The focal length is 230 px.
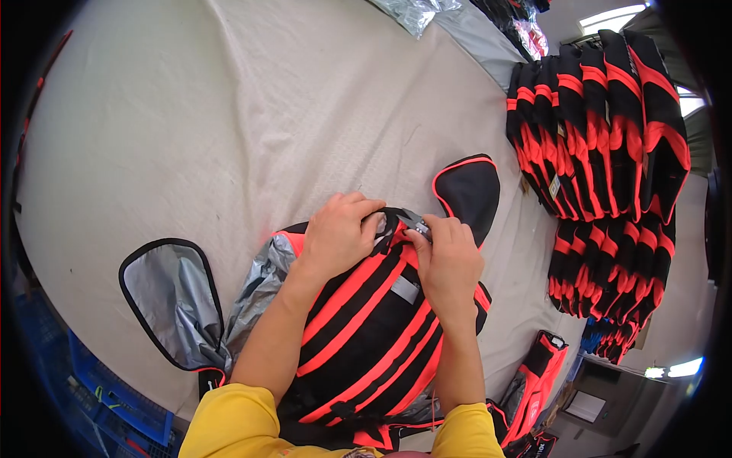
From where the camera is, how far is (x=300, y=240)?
1.086 feet

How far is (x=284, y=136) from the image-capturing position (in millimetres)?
356

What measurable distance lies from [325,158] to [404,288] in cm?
26.5

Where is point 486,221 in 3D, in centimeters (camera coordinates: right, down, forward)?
(26.0, -1.2, 45.7)

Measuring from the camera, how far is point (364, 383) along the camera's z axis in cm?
29.9

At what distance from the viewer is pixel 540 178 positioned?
1.864 ft

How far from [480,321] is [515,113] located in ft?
1.964

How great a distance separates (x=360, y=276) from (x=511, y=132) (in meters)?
0.622

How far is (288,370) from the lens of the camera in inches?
11.19

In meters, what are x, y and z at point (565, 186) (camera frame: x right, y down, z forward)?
(0.614, -0.123, 0.513)

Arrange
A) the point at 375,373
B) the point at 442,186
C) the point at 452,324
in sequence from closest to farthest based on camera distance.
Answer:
the point at 452,324
the point at 375,373
the point at 442,186

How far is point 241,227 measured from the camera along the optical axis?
1.093 ft

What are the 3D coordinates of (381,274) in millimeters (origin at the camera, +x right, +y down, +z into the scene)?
(25, 77, 371)

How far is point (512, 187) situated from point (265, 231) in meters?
0.625

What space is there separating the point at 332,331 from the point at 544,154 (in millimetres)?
691

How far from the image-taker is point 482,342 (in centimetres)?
55.3

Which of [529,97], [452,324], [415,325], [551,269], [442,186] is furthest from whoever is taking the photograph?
[551,269]

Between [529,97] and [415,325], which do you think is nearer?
[415,325]

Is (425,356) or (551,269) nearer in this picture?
(425,356)

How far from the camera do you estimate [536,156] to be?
517mm

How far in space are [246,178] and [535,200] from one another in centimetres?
82.5

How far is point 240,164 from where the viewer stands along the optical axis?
1.069 feet

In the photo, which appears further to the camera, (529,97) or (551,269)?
(551,269)
